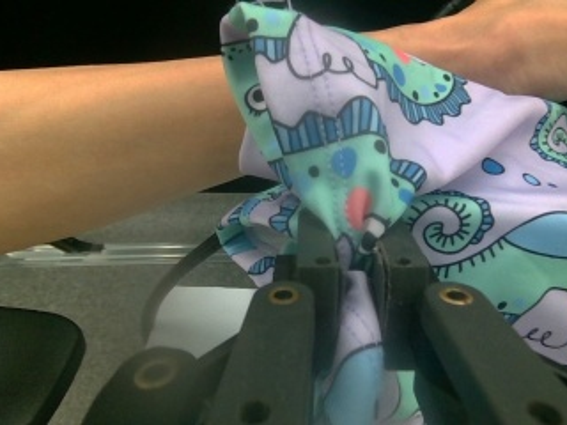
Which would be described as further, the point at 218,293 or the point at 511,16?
the point at 218,293

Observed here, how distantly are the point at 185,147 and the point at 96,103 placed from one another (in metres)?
0.045

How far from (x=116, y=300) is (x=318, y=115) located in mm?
1257

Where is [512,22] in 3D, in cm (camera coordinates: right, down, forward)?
(9.6, -8.0, 15.3)

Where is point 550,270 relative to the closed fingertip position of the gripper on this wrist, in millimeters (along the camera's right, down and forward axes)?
(74, 11, 13)

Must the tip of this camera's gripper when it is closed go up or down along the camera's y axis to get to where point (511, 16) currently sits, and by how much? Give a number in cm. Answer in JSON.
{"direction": "up", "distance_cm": 9.1}

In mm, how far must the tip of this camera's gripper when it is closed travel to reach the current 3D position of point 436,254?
38

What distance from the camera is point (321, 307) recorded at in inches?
3.15

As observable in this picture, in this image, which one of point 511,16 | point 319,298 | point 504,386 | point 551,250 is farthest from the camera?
point 511,16

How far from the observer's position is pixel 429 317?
70 mm

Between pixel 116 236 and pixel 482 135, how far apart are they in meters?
1.464

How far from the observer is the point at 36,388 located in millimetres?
258

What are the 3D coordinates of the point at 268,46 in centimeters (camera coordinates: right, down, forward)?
(-0.3, -4.0, 9.3)

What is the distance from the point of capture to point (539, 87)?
155 millimetres

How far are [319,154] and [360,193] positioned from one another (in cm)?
1.4

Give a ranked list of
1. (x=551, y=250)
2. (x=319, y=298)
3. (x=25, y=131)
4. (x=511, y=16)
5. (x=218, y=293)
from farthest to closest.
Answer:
(x=218, y=293), (x=25, y=131), (x=511, y=16), (x=551, y=250), (x=319, y=298)

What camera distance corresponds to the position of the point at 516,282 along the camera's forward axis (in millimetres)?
125

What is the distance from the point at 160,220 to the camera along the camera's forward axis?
1485mm

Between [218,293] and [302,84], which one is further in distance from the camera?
[218,293]

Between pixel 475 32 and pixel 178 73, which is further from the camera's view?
pixel 178 73

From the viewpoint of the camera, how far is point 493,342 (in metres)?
0.059

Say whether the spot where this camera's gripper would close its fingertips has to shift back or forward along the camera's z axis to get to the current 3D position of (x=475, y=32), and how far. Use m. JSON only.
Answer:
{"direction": "forward", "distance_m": 0.050}

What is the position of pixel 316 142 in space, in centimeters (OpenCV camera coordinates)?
(0.8, -1.8, 9.6)

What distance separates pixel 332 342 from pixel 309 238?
2.4 cm

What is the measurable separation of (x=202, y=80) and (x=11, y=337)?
0.774ft

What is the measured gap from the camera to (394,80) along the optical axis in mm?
123

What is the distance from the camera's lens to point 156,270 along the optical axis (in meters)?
1.292
